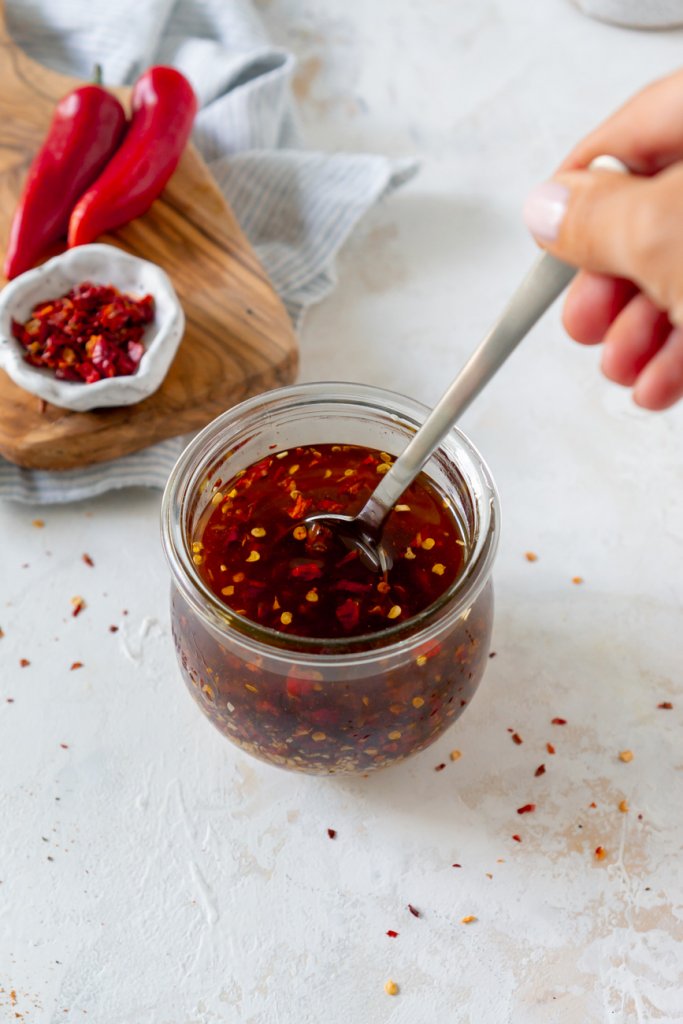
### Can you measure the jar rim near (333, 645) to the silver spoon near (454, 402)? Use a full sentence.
The vector from the jar rim near (333, 645) to the silver spoon near (454, 402) has a length of 6.3 cm.

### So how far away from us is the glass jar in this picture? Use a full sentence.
Along the camera's viewing axis, the glass jar is 39.8 cm out.

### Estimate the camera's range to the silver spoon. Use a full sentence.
As far as I can tell, the silver spoon is 37.7 cm from the camera.

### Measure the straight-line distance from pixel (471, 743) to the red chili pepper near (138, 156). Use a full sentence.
The direct distance between pixel (471, 743) and the red chili pepper near (138, 156) works out to 23.6 cm.

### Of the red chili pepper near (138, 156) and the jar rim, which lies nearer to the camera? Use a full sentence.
The nearer to the camera, of the red chili pepper near (138, 156) and the jar rim, is the jar rim.

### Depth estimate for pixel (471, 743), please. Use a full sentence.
Pixel (471, 743) is at a depth of 46.0 cm.

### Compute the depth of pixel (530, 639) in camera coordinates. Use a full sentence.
Seen from the camera, pixel (530, 639) lies at a depth of 48.0 cm.

